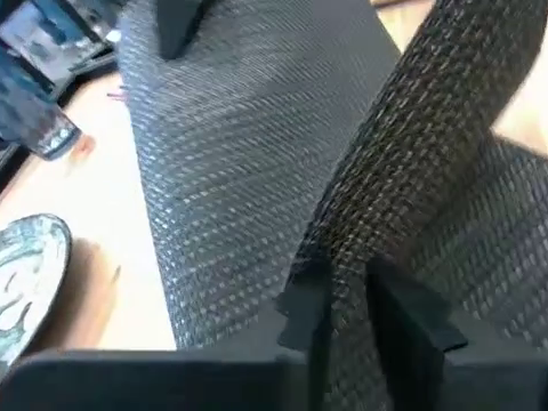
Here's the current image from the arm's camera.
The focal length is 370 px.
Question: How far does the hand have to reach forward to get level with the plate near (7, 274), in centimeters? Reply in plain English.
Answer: The axial distance from the jaws to the plate near (7, 274) is 20.8 cm.

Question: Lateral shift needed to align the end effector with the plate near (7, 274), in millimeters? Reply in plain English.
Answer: Seen from the wrist camera, the plate near (7, 274) is offset from the fingertips by 304 mm left.

